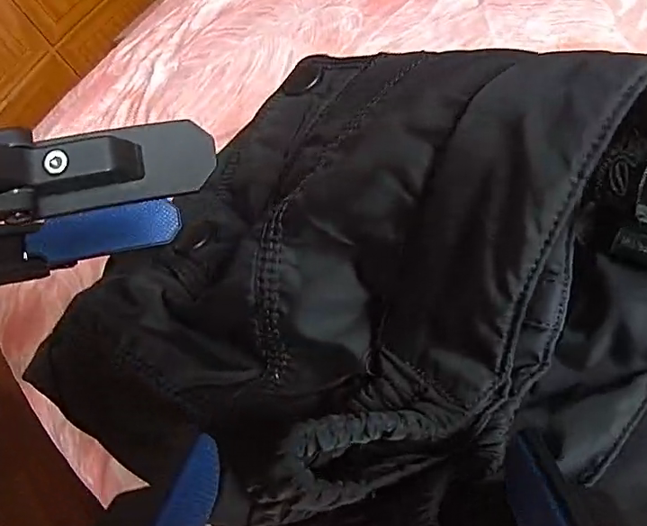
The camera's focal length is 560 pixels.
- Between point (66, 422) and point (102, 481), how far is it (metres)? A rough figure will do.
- 0.06 metres
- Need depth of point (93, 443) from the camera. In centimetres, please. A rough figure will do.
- 29 centimetres
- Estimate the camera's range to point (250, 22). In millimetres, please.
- 524 millimetres
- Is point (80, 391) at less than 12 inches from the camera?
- yes
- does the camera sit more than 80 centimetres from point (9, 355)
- no
